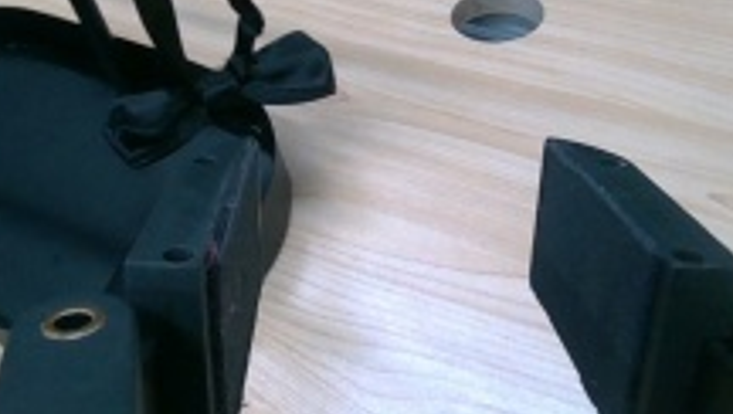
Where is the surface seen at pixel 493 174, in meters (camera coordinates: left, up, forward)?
(-0.056, 0.015, 0.330)

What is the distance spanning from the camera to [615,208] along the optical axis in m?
0.084

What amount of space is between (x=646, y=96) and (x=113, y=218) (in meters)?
0.256

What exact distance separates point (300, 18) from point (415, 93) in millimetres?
100

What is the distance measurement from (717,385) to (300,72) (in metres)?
0.260

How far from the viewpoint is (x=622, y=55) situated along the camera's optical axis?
0.368m

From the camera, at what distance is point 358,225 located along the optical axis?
32.2 cm

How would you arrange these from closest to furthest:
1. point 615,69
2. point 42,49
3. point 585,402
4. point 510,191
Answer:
point 585,402 → point 510,191 → point 615,69 → point 42,49

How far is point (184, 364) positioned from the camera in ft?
0.246

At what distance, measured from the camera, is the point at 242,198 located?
0.092 metres

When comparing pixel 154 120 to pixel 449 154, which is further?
pixel 449 154

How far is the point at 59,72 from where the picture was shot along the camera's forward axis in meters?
0.424

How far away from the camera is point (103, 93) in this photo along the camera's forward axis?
0.405m

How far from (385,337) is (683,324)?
214 mm

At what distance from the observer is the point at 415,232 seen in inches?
12.38

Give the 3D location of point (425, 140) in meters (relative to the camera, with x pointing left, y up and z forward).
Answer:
(-0.028, 0.032, 0.350)

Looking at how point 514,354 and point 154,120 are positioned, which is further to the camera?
point 154,120
